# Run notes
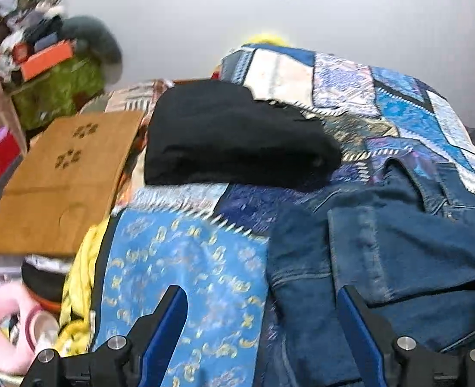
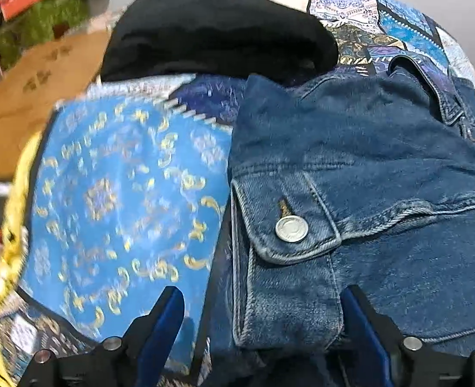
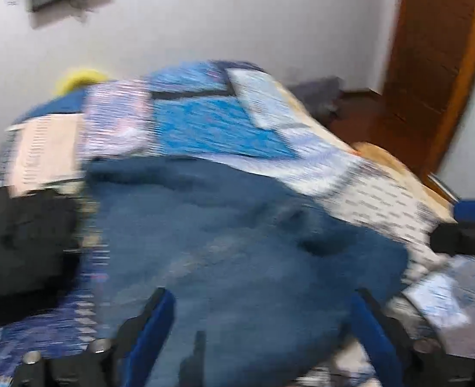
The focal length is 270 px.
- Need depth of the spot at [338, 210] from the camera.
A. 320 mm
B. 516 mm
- A
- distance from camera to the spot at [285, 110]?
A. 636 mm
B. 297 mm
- A
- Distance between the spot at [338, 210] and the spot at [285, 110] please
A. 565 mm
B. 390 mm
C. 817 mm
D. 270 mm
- B
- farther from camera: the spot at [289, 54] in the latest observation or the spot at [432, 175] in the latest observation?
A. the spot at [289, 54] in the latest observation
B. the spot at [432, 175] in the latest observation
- A
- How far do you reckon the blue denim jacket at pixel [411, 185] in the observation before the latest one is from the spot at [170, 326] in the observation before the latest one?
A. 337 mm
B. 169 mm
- B
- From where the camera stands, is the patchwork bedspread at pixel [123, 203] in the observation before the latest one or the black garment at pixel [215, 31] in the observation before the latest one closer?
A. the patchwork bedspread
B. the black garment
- A
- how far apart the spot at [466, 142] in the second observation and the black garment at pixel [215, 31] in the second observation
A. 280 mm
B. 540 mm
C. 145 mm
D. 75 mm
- A
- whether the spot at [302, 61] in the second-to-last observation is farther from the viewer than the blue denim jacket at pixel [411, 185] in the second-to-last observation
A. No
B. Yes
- B
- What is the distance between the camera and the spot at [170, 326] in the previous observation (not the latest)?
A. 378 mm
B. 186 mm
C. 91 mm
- C
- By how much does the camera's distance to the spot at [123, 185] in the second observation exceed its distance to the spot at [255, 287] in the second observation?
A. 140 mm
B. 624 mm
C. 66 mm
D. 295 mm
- C
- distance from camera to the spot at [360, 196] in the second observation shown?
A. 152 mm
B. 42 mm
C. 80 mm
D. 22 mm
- A
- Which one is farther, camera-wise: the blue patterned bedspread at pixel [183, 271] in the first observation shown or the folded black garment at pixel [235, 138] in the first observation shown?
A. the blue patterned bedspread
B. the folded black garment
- B
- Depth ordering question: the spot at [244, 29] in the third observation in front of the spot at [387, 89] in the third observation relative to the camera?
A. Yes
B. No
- A
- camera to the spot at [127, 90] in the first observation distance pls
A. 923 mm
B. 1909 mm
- A
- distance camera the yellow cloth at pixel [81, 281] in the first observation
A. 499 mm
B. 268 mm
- B
